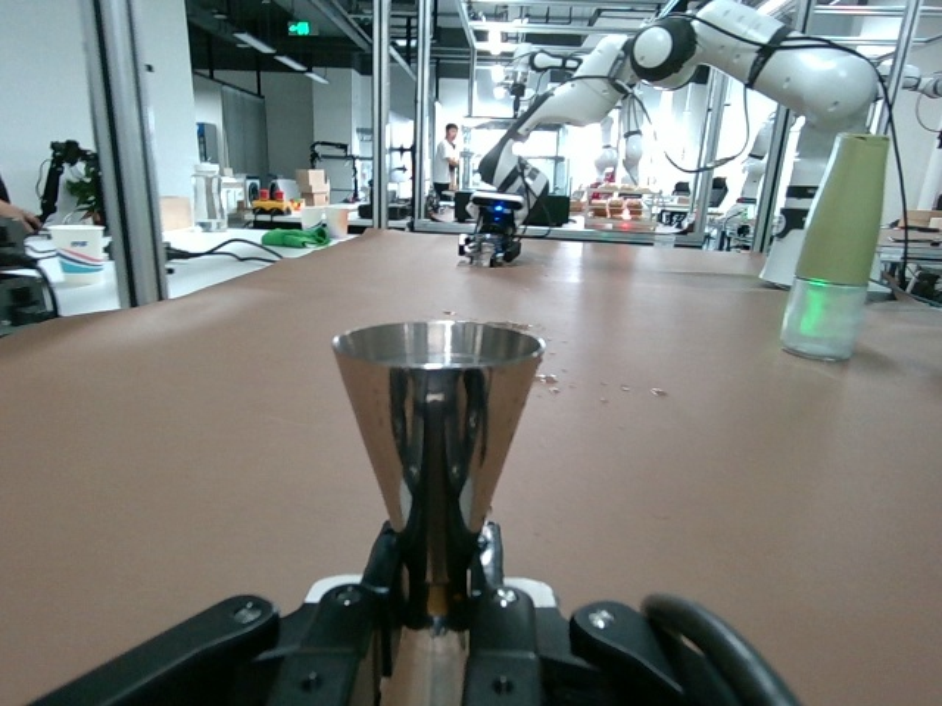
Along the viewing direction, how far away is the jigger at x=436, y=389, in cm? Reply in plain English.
The jigger at x=436, y=389 is at a depth of 12 cm.
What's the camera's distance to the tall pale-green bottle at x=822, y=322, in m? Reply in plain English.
From the lens, the tall pale-green bottle at x=822, y=322 is about 0.61 m away.
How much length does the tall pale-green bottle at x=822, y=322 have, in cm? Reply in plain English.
The actual length of the tall pale-green bottle at x=822, y=322 is close to 23 cm.
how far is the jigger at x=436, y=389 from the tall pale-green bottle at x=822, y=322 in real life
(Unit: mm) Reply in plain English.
The tall pale-green bottle at x=822, y=322 and the jigger at x=436, y=389 sit about 629 mm from each other.
